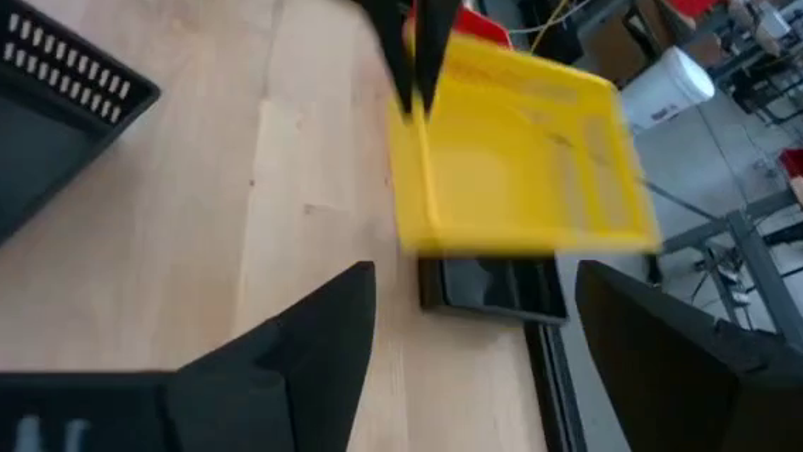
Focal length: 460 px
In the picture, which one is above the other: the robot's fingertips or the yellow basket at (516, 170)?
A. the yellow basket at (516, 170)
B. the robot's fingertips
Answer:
A
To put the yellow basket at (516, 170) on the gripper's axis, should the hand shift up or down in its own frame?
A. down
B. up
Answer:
A
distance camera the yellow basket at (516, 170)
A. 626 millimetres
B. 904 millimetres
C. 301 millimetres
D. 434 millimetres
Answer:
C
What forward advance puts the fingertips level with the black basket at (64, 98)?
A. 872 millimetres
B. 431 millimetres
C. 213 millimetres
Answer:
C
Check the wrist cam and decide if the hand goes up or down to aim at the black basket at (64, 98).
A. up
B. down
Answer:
A
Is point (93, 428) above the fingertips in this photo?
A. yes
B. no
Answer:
B
